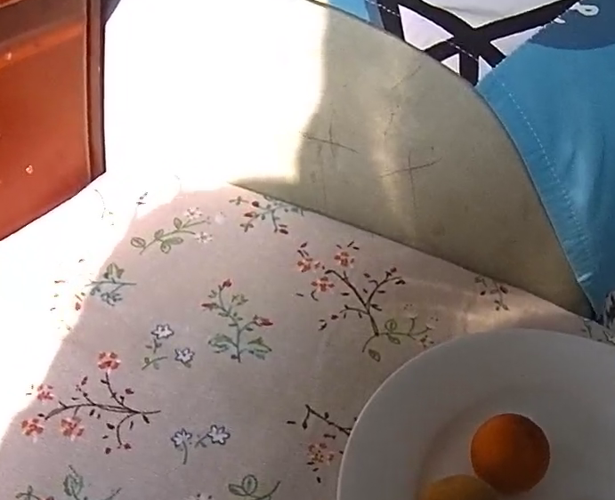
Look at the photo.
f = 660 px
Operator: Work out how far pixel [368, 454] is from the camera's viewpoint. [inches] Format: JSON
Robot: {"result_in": 9.5}
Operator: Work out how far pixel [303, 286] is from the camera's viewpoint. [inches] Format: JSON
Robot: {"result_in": 13.2}
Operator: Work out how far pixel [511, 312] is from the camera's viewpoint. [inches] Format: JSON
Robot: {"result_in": 12.9}
